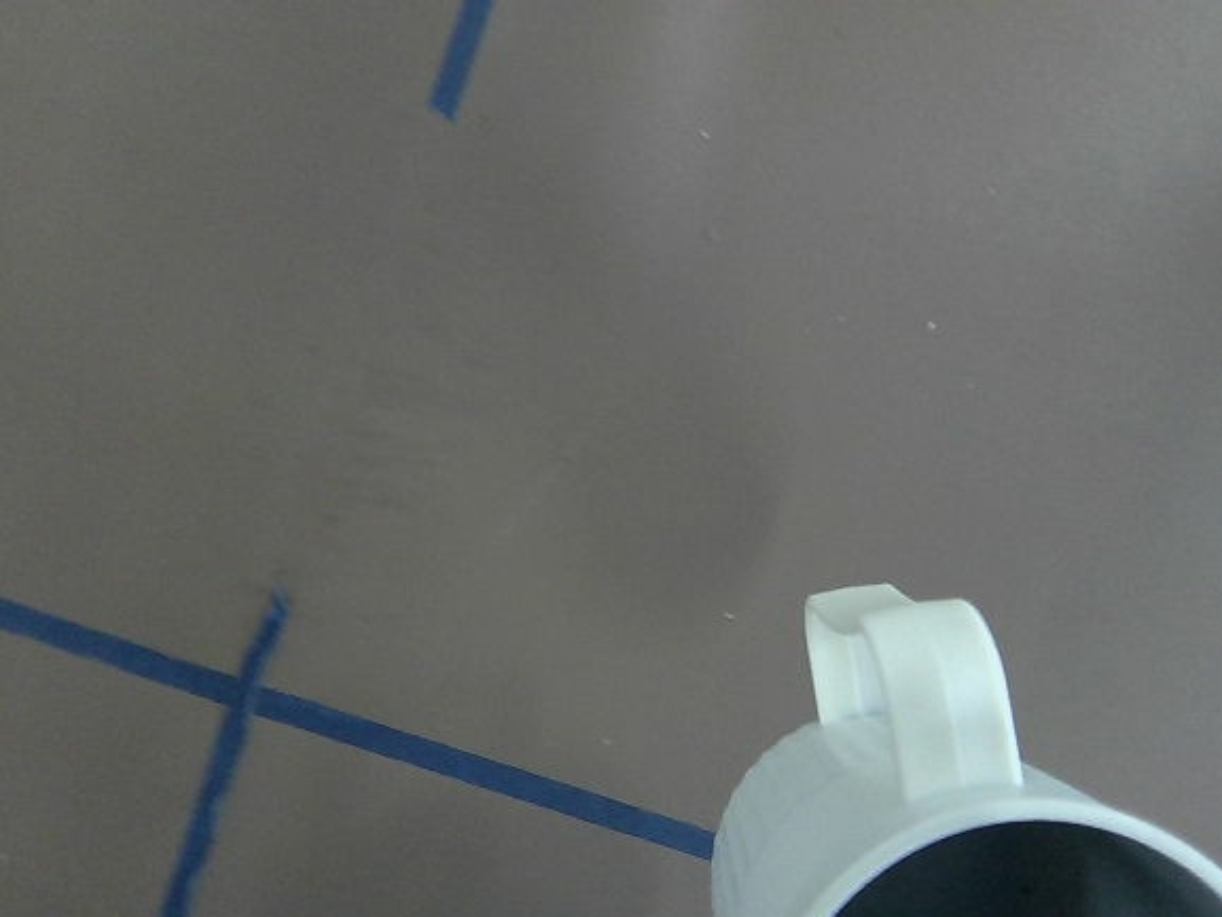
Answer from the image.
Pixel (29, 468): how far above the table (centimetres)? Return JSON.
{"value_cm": 0.0}

